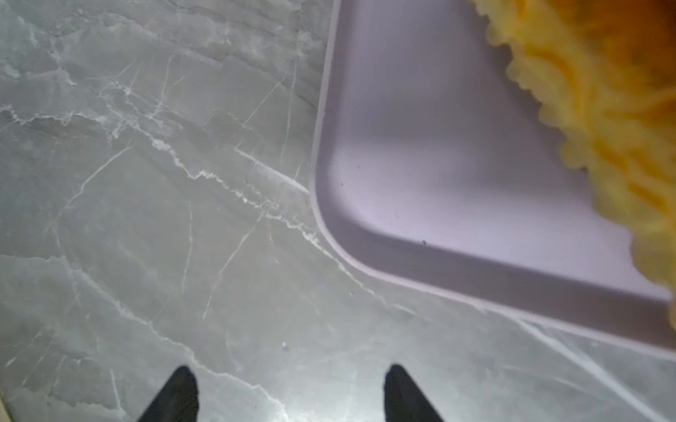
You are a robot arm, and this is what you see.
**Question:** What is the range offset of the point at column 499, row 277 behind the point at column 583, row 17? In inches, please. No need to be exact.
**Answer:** 2

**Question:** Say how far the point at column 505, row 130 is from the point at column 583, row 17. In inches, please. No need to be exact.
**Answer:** 2

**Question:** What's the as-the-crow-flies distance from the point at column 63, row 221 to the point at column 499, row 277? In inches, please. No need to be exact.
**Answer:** 9

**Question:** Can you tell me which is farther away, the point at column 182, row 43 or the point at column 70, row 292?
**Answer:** point at column 70, row 292

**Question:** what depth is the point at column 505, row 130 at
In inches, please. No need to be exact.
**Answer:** 6

